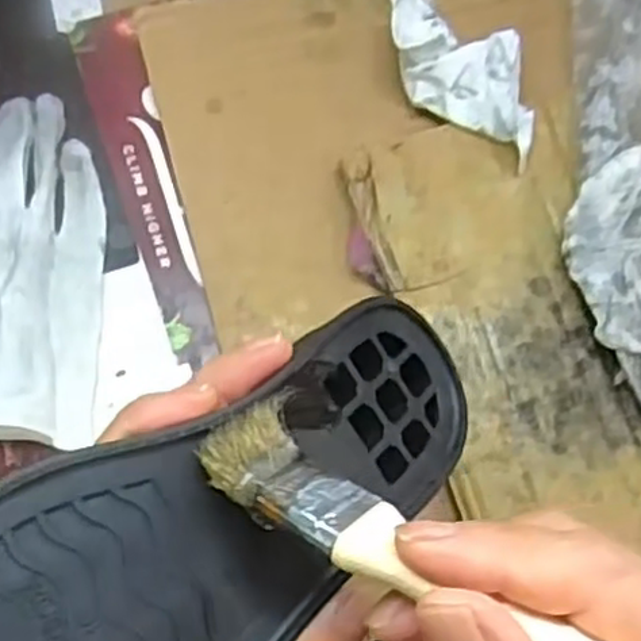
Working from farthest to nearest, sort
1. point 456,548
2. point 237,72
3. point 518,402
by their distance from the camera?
1. point 237,72
2. point 518,402
3. point 456,548

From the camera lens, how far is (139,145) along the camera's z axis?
445 millimetres

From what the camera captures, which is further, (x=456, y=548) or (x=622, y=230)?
(x=622, y=230)

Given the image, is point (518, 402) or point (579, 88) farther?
point (579, 88)

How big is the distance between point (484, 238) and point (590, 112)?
0.075 m

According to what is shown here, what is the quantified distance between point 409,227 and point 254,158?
8.2 centimetres

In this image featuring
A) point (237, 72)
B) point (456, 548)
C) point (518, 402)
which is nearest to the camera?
point (456, 548)

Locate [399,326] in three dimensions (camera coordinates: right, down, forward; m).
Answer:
(0.025, 0.003, 0.293)

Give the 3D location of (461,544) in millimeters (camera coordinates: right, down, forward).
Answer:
(31, 49, 191)

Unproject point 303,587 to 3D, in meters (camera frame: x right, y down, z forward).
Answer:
(-0.004, 0.073, 0.237)

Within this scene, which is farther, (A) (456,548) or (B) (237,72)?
(B) (237,72)

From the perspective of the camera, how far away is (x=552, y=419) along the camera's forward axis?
0.415 meters

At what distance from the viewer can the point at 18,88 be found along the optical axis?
17.80 inches

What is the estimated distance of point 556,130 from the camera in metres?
0.461

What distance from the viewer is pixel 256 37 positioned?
1.517ft

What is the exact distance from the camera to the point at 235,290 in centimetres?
42.5

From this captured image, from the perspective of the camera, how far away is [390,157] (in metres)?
0.442

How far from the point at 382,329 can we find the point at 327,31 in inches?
9.11

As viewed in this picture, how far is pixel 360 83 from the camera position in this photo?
0.465 m

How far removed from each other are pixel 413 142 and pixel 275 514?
274 mm

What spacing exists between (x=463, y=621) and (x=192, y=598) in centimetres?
8.3

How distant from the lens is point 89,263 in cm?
41.9

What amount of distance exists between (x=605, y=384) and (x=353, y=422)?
0.665ft
